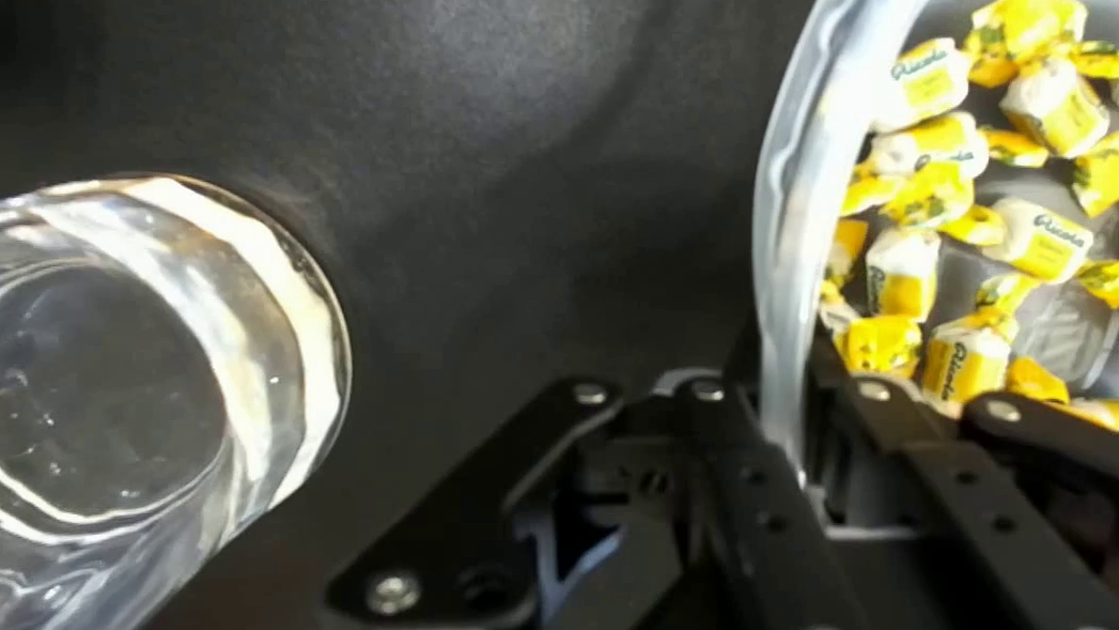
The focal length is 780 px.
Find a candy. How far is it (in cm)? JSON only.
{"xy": [1046, 245], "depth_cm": 17.9}
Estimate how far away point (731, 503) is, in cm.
9.4
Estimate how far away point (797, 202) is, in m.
0.140
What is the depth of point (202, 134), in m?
0.194
